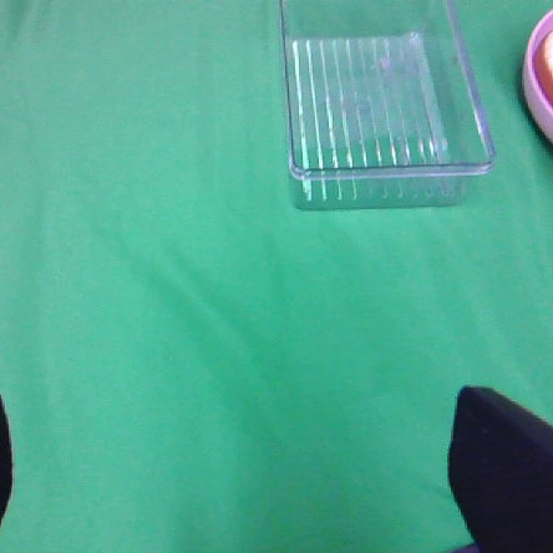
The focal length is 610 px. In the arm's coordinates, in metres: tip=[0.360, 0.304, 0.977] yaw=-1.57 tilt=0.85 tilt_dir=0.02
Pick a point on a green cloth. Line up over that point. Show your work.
Green cloth: pixel (229, 368)
Where the gripper would land: (227, 538)
Error right in the picture ≈ 0.001 m
Error up in the picture ≈ 0.098 m
Picture right, in the arm's axes = (cos(yaw), sin(yaw)) = (cos(-1.57), sin(-1.57)) = (0.001, -1.000)
Picture up, in the arm's axes = (-sin(yaw), cos(yaw)) = (1.000, 0.001)
Move = error right × picture right + error up × picture up = 0.001 × (0.001, -1.000) + 0.098 × (1.000, 0.001) = (0.098, -0.001) m
Goal = tip + move = (0.360, 0.304) + (0.098, -0.001) = (0.458, 0.303) m
Distance to move = √(0.098² + (-0.001)²) = 0.098 m
Lined up before moving (within 0.02 m)? 0.098 ≥ 0.02, so no
